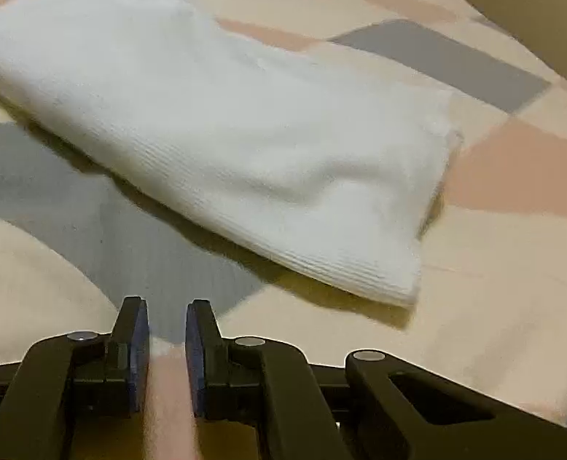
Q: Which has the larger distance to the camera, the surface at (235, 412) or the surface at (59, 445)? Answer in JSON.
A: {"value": "surface at (235, 412)"}
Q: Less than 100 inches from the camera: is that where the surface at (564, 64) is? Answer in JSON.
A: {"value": true}
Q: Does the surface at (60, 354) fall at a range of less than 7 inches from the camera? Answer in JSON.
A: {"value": true}
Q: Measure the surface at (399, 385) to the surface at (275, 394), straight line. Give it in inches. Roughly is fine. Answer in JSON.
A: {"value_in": 1}
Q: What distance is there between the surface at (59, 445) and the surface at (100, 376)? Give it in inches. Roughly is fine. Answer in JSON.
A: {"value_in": 1}
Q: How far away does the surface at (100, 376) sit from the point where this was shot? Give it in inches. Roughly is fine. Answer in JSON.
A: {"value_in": 3}
